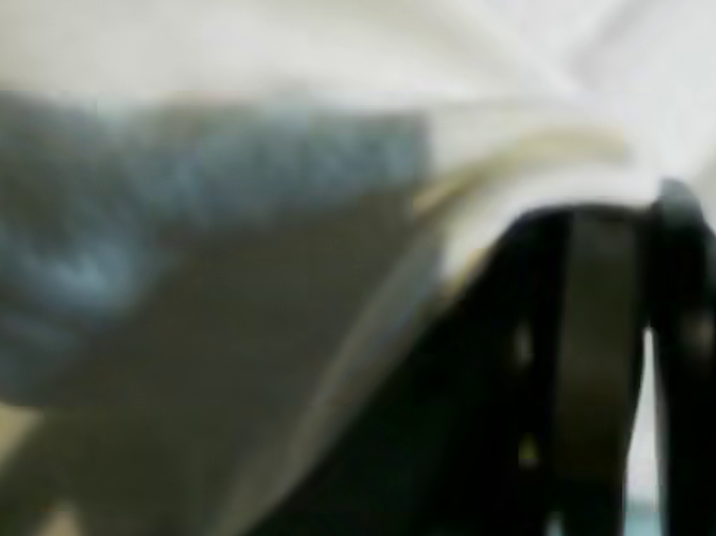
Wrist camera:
(1) How far away from the viewer does the T-shirt near (68, 0) sit in cm? Return JSON.
Solution: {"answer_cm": 12.4}
(2) Distance of the spot at (236, 227) from the lens in cm? Return JSON.
Solution: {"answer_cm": 12.4}
(3) Is the spot at (181, 293) more in the foreground than the spot at (418, 441)? Return JSON.
Solution: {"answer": false}
(4) I need to know if the spot at (130, 518) is closer than 27 cm to the camera. Return JSON.
Solution: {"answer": true}
(5) depth from camera for the spot at (407, 196)
(in cm) Return JSON.
Solution: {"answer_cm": 12.5}
(6) What distance separates the spot at (178, 472) from the camera in cm? Return JSON.
Solution: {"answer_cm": 12.2}
